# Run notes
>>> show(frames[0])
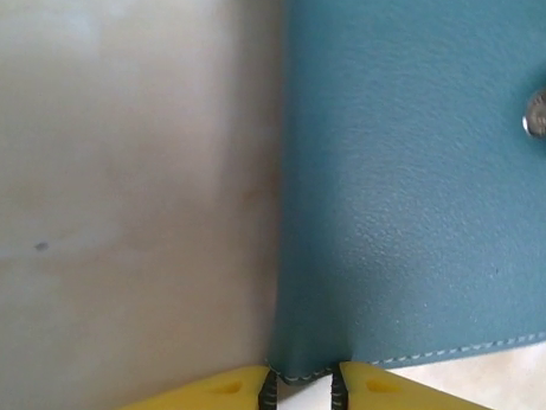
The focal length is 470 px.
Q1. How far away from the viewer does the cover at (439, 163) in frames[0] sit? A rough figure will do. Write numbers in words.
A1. Nine centimetres.

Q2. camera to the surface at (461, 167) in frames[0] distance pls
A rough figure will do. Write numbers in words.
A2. Nine centimetres.

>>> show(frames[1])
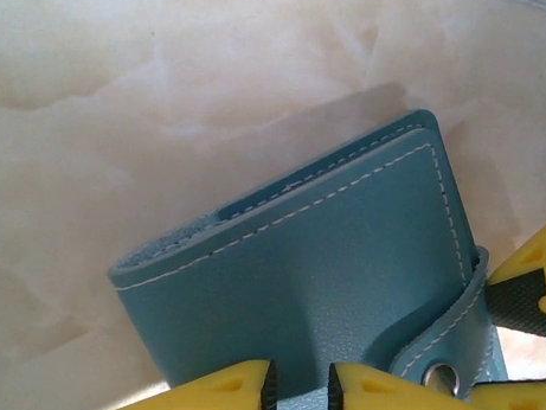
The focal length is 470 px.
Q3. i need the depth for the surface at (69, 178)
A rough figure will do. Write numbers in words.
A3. Nine centimetres.

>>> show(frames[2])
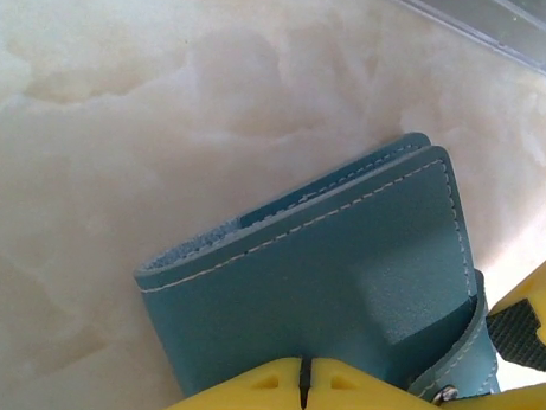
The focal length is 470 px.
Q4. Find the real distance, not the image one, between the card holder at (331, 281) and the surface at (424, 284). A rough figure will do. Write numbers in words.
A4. Two centimetres.

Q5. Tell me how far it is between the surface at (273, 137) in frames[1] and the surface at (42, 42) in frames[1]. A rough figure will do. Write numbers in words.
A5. Five centimetres.

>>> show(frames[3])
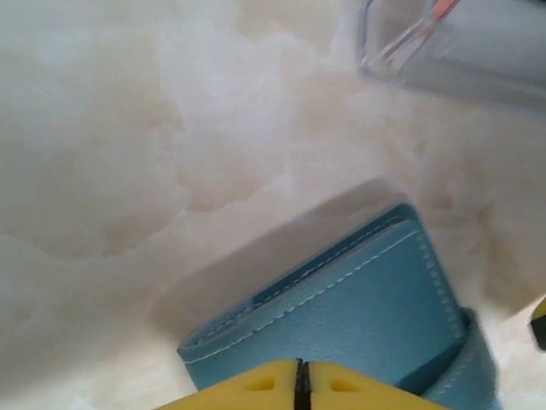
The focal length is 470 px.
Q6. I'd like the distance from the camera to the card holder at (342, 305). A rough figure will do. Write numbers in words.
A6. Twelve centimetres.

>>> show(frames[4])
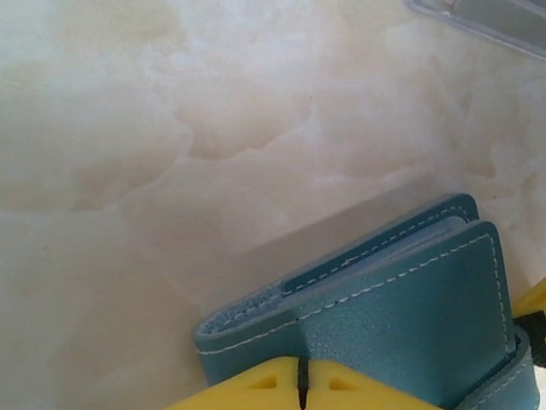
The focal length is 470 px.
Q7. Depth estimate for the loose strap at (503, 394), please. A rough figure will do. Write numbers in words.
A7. Eleven centimetres.

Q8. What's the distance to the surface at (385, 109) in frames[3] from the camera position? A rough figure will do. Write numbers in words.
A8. Fourteen centimetres.

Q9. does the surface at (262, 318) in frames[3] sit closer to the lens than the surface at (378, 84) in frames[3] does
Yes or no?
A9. Yes.

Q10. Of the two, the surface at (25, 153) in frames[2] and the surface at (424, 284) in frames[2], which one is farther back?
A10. The surface at (424, 284) in frames[2].

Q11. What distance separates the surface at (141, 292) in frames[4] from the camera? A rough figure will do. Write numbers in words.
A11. Nine centimetres.

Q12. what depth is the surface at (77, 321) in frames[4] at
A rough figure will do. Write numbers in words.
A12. Nine centimetres.

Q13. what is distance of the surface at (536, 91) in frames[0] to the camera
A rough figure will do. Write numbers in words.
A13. Nine centimetres.

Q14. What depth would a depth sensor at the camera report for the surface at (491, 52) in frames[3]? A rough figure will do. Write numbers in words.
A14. Thirteen centimetres.

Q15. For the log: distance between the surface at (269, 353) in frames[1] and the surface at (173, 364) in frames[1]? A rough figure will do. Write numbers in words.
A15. Two centimetres.

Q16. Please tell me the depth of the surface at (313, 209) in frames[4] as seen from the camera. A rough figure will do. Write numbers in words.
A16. Eleven centimetres.

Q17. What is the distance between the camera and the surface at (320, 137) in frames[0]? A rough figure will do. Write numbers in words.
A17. Eight centimetres.

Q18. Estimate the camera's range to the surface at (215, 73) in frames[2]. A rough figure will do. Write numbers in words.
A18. Ten centimetres.

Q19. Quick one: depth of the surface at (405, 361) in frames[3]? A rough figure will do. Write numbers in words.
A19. Twelve centimetres.

